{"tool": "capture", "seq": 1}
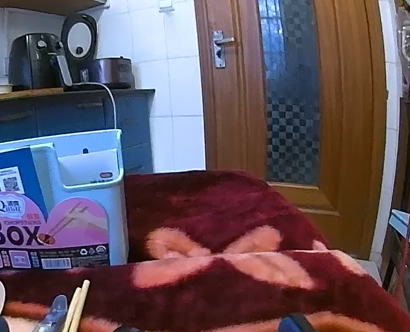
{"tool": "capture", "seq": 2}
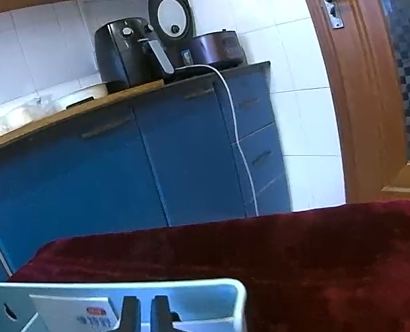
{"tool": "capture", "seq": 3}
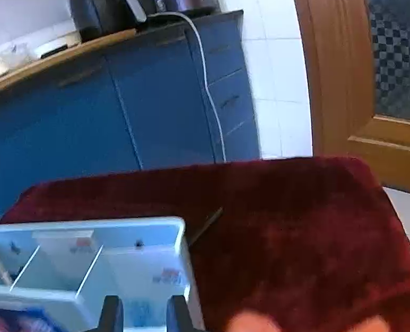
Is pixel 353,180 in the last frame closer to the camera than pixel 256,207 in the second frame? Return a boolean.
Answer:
true
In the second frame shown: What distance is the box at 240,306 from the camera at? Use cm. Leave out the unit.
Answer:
11
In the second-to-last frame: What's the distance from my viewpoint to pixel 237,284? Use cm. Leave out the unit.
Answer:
12
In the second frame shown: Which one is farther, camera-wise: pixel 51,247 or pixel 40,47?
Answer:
pixel 40,47
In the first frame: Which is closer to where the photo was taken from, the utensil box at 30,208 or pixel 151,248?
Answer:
utensil box at 30,208
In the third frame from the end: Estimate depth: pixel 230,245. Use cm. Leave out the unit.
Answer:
32
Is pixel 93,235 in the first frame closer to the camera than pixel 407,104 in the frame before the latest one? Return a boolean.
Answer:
true
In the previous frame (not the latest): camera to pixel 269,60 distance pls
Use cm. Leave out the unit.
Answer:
138
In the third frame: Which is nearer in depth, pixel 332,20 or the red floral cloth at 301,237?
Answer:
red floral cloth at 301,237
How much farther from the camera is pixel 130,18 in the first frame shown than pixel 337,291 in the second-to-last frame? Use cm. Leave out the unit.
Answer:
133
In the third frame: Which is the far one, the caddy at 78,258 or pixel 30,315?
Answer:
caddy at 78,258
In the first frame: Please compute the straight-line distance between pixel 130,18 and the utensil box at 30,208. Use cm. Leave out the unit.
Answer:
160
